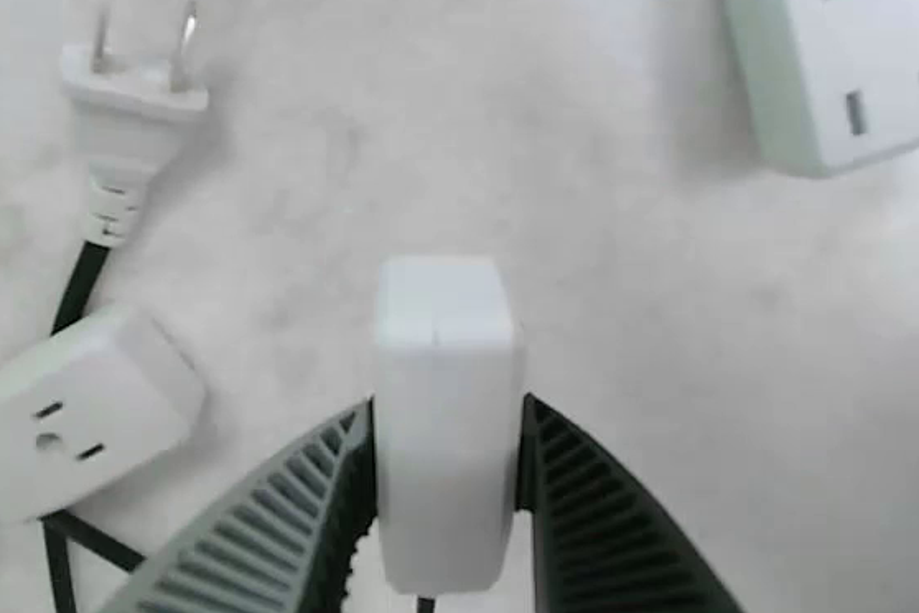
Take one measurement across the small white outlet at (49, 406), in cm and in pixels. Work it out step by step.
True span ≈ 2.9 cm
Edges: (20, 356), (98, 489)
Apparent span = sqrt((98 - 20)^2 + (489 - 356)^2) = 154 px
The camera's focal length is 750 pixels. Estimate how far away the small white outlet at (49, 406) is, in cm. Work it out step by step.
Depth = focal length * true span / apparent span = 750 * 2.9 / 154 = 14.1 cm
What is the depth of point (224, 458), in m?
0.16
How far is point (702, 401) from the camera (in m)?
0.15
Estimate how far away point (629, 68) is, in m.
0.13
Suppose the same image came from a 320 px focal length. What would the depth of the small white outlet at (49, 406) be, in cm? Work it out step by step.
Depth = focal length * true span / apparent span = 320 * 2.9 / 154 = 6.0 cm
